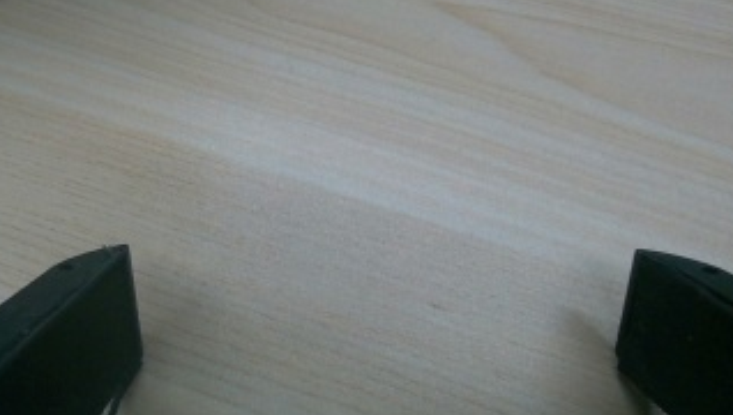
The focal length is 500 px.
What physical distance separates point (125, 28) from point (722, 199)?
15.8cm

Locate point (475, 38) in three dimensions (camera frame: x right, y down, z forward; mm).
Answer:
(30, -47, 142)

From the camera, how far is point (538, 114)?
0.13m

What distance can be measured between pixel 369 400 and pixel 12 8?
0.480ft

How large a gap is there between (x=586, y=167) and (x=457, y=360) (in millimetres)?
58

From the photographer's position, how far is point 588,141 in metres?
0.13

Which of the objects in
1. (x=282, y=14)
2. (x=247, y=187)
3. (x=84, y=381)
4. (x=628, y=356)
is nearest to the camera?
(x=84, y=381)

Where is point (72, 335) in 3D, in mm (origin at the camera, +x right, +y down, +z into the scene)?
(-38, 16, 61)

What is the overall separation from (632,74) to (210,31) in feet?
0.38

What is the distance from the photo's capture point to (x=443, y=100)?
0.429 ft

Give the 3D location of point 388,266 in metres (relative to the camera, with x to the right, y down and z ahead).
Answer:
(0.004, 0.013, 0.107)

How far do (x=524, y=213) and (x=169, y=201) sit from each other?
8.0 cm

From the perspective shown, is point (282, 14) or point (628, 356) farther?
point (282, 14)

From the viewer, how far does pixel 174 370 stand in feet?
0.31

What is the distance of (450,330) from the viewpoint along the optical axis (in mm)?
101

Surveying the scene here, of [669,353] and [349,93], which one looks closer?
[669,353]

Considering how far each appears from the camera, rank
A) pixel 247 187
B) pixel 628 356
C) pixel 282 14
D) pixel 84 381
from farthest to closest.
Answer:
pixel 282 14 → pixel 247 187 → pixel 628 356 → pixel 84 381

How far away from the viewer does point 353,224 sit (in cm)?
11.2

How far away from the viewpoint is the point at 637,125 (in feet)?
0.43

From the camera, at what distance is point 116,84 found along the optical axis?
5.02 inches

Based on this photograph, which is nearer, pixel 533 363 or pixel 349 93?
pixel 533 363

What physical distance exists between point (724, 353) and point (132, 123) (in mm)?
125

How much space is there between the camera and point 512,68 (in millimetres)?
137
